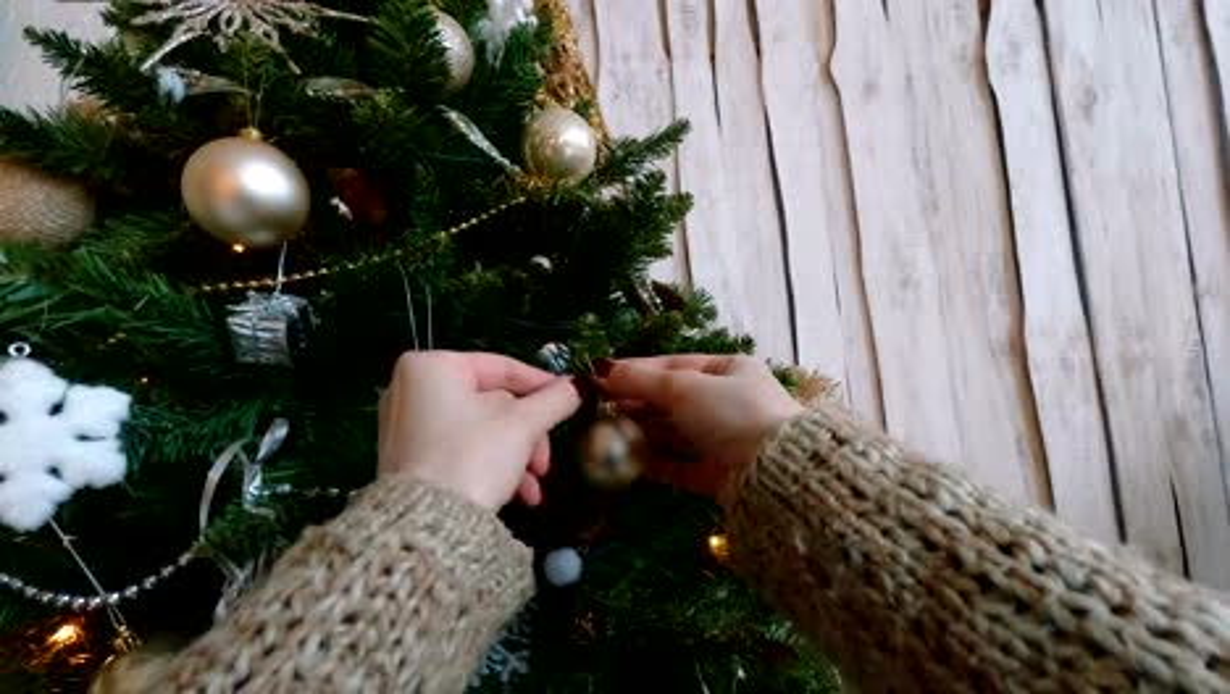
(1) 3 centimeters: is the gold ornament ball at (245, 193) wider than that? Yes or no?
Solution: yes
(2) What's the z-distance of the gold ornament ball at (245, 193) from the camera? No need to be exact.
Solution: 28 inches
